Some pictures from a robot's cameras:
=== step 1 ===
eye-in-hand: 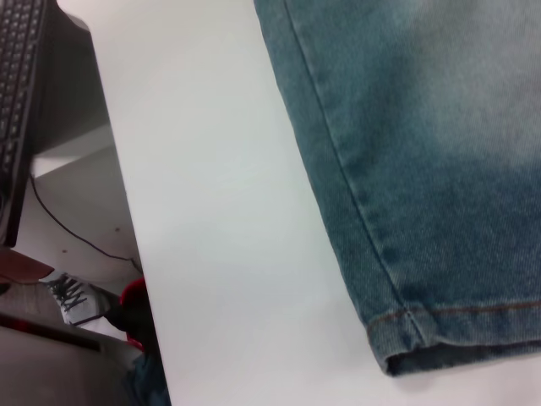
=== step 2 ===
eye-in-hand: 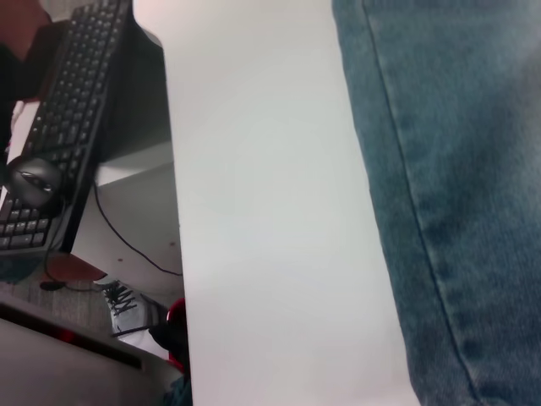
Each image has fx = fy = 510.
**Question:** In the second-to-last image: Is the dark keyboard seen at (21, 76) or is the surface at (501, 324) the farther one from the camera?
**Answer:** That's the dark keyboard seen at (21, 76).

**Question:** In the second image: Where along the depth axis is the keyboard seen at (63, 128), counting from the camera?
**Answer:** Estimated at 0.699 metres.

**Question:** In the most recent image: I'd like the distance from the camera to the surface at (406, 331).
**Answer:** 0.219 metres.

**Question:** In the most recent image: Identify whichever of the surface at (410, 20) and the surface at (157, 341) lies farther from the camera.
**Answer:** That's the surface at (157, 341).

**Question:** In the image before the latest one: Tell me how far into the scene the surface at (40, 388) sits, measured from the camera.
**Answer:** Around 0.546 metres.

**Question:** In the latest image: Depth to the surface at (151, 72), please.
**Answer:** Depth: 0.716 metres.

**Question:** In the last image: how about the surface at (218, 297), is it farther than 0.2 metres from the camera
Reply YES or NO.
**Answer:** YES.

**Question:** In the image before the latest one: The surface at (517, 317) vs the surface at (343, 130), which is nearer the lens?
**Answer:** It's the surface at (517, 317).

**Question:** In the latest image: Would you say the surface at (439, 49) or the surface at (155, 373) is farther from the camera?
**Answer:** My answer is the surface at (155, 373).

